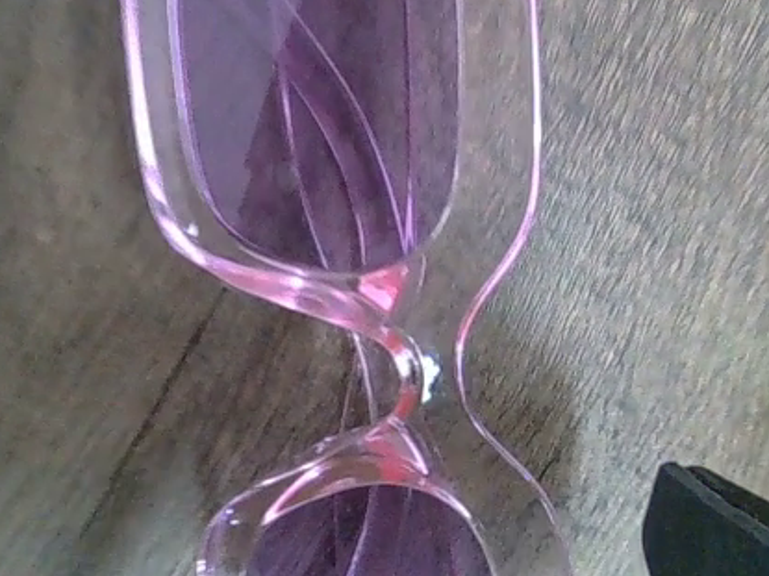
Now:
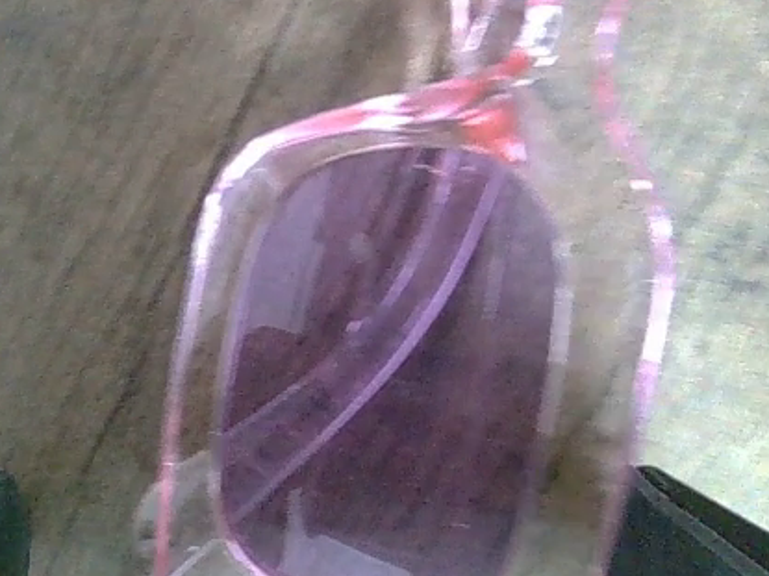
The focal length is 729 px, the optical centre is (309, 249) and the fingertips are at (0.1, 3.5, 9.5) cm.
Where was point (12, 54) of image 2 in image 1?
out of view
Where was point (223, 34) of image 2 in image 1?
[162, 308]
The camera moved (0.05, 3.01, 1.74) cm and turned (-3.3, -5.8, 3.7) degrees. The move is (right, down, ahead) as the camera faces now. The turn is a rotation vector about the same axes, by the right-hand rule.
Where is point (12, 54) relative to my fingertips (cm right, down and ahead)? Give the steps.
In image 1: out of view, so can't triangulate
Depth by eye ≈ 9.0 cm
Right of the camera = (x - centre x) * depth / focal length = (12 - 309) * 9.0 / 729 = -3.7 cm
Down from the camera = (y - centre y) * depth / focal length = (54 - 249) * 9.0 / 729 = -2.4 cm
Offset = (right, down, depth) - fingertips = (-3.7, -2.4, 9.0) - (0.1, 3.5, 9.5) = (-3.8, -5.9, -0.5) cm
Is that point where the fingertips would close? no
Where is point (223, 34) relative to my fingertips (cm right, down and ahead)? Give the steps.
In image 1: (162, 308)
Lens distortion: small
Corrected for the turn = (162, 308) rotated by (3.3, 5.8, -3.7) degrees = (241, 272)
Disparity in y = 272 - 34 = 238 px
Pixels from centre = 272 - 249 = 23 px
Depth = (focal length * move down - pixels from centre * move ahead) / disparity = (729 * 3.01 - 23 * 1.74) / 238 = (2194.29 - 40.02) / 238 = 2154.27 / 238 = 9.1 cm
Right of the camera = (x - centre x) * depth / focal length = (223 - 309) * 9.1 / 729 = -1.1 cm
Down from the camera = (y - centre y) * depth / focal length = (34 - 249) * 9.1 / 729 = -2.7 cm
Offset = (right, down, depth) - fingertips = (-1.1, -2.7, 9.1) - (0.1, 3.5, 9.5) = (-1.2, -6.2, -0.4) cm
Is that point where the fingertips would close? no
